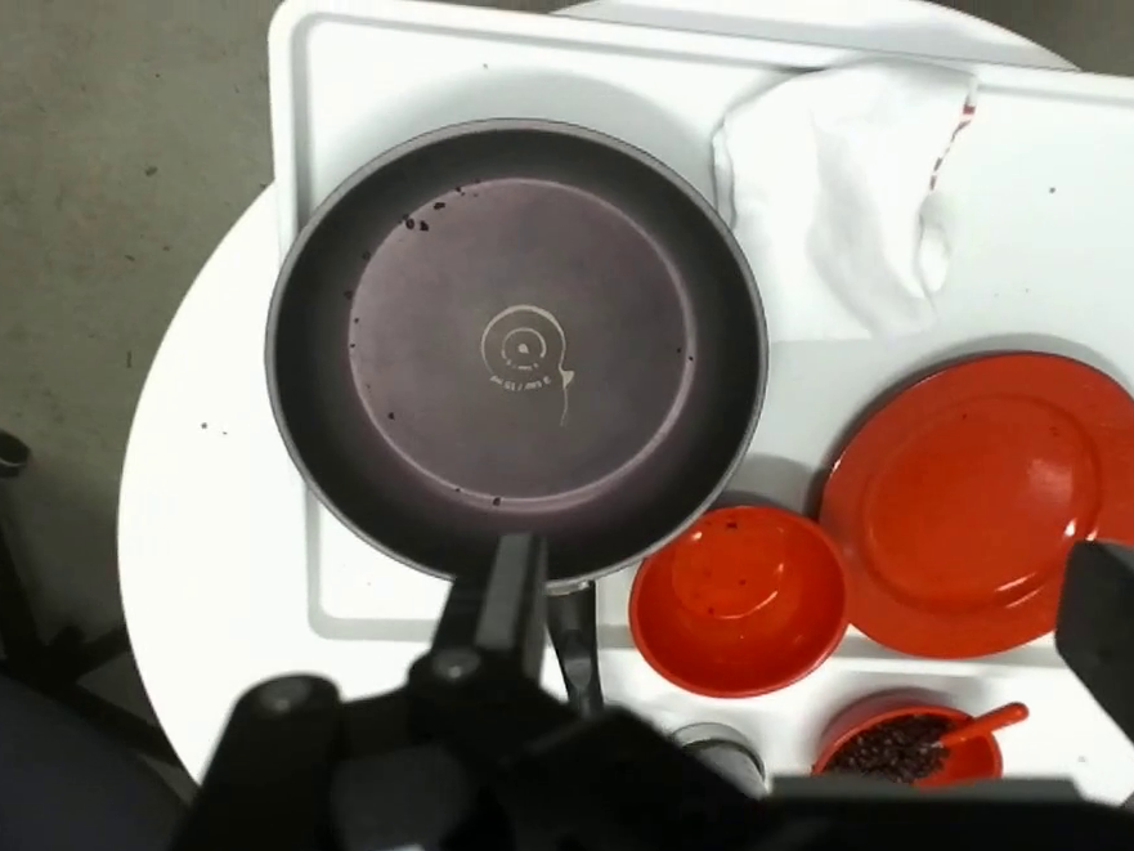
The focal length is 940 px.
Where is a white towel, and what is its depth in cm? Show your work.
Location: (829, 146)
Edges: (842, 68), (850, 337)
Size in pixels = sqrt((850 - 842)^2 + (337 - 68)^2) = 269 px
Actual size ≈ 17.3 cm
Depth = focal length * actual size / size in pixels = 940 * 17.3 / 269 = 60.5 cm
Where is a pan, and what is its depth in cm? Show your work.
Location: (520, 349)
Edges: (325, 203), (708, 505)
Size in pixels = sqrt((708 - 325)^2 + (505 - 203)^2) = 488 px
Actual size ≈ 30.8 cm
Depth = focal length * actual size / size in pixels = 940 * 30.8 / 488 = 59.3 cm
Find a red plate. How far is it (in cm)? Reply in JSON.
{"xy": [995, 471], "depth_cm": 70.5}
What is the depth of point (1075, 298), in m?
0.654
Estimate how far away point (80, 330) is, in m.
1.386
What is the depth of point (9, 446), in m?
1.446
